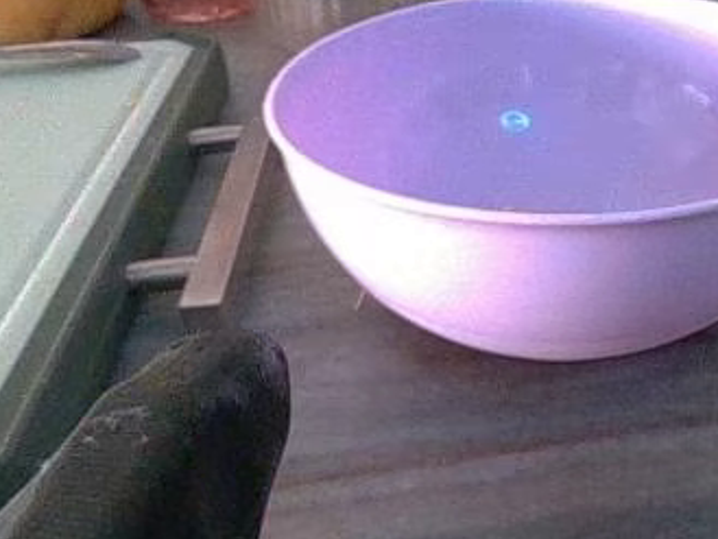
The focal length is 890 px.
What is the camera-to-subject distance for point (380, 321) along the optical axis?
23.3cm

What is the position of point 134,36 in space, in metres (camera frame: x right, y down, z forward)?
(-0.109, -0.115, 0.468)

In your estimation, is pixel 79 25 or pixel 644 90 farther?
pixel 79 25

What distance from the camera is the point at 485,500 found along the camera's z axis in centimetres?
17.7

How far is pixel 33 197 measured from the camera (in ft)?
0.913

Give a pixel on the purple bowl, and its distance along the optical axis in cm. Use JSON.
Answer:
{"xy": [557, 166], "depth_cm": 25.0}

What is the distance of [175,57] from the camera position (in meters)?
0.380

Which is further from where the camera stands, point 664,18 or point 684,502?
point 664,18

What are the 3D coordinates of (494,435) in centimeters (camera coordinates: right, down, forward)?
(3.0, 3.7, 19.3)

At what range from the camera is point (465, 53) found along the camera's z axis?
0.260 metres

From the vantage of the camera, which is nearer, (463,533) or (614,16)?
(463,533)

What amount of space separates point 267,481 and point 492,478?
97 millimetres

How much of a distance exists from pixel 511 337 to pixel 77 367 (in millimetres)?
102

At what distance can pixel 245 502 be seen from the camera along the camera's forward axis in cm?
8.7

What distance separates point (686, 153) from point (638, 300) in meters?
0.087

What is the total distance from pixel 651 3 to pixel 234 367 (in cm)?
20.8

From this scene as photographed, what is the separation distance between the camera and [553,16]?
0.261 meters

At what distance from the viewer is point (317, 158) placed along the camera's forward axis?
0.220 metres
